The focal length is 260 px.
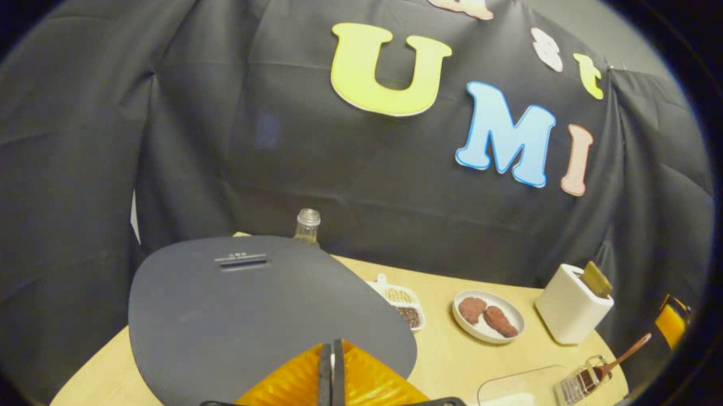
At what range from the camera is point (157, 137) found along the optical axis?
561mm

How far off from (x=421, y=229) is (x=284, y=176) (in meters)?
0.457

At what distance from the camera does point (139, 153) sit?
1.785 feet

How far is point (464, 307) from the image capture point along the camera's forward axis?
1.789 ft

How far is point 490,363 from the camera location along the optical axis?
37.0 centimetres

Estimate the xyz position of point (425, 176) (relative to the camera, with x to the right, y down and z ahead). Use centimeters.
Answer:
(19.0, -8.9, 74.5)

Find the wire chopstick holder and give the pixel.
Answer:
(577, 387)

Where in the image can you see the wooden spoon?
(608, 368)

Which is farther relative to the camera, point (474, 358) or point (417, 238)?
point (417, 238)

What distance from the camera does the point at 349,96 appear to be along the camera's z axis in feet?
2.186

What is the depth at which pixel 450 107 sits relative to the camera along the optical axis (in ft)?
2.277

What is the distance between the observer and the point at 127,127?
0.463 meters

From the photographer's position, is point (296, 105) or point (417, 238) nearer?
point (296, 105)

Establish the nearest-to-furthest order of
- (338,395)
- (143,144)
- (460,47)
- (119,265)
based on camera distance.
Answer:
1. (338,395)
2. (119,265)
3. (143,144)
4. (460,47)

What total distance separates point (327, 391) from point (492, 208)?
823mm

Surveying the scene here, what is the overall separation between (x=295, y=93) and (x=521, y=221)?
0.859 m

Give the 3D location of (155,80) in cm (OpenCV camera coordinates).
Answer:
(-61.2, -45.3, 51.5)

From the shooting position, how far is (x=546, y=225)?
0.771 meters

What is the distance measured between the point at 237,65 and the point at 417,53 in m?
0.537
